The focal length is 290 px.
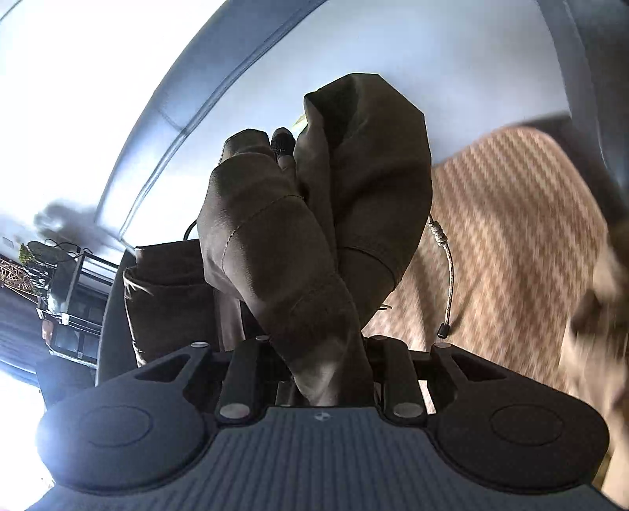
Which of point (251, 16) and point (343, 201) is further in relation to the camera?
point (251, 16)

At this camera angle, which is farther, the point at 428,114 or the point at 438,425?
the point at 428,114

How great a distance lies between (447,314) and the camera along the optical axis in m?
0.307

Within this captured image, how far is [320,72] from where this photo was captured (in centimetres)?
42.3

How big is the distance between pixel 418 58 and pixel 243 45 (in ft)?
0.967

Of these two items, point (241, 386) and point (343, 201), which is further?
point (343, 201)

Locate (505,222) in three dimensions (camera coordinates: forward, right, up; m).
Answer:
(0.299, 0.235, 0.044)

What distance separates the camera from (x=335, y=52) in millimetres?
390

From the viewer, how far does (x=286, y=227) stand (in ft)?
0.338

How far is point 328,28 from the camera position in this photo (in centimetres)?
35.6

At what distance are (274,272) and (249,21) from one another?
0.484 m

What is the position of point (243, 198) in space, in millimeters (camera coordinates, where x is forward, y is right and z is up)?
(105, -26, 22)

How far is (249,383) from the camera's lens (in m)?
0.068

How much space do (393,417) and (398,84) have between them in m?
0.506

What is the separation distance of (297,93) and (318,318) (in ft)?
1.581

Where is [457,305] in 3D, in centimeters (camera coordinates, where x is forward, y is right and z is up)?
(30.7, 16.7, -5.4)

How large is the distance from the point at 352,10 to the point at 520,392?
496 mm

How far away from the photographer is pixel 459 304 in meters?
0.304

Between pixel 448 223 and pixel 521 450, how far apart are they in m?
0.366

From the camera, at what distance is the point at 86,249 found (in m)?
1.059

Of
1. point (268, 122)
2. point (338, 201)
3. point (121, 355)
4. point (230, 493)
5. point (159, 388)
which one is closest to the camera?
point (230, 493)

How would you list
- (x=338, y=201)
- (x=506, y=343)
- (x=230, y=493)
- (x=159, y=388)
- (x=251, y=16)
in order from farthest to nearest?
(x=251, y=16)
(x=506, y=343)
(x=338, y=201)
(x=159, y=388)
(x=230, y=493)

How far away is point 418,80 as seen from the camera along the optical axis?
0.402 metres
